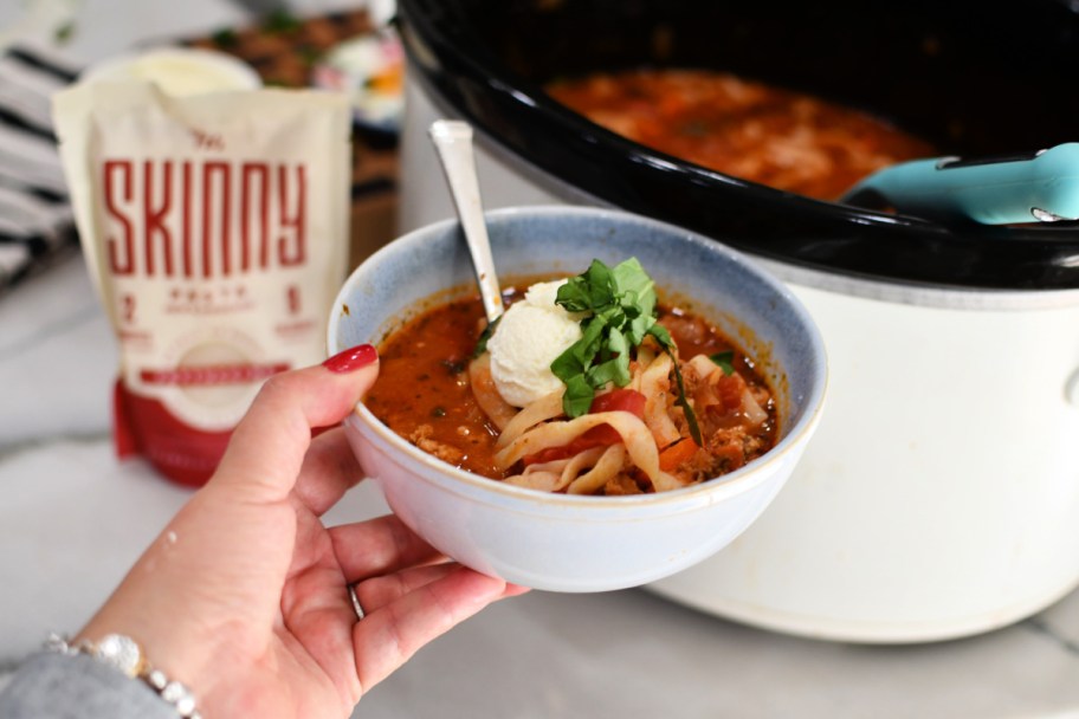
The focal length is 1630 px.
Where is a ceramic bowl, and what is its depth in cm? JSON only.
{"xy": [576, 519], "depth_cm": 49.0}
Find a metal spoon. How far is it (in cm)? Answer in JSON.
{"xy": [467, 205], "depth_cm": 59.1}
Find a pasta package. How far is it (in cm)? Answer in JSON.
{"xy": [206, 248], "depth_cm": 71.7}
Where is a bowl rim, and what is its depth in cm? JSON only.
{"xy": [603, 503], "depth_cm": 48.7}
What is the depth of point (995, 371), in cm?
59.3
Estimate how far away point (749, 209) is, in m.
0.578
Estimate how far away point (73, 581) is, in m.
0.705
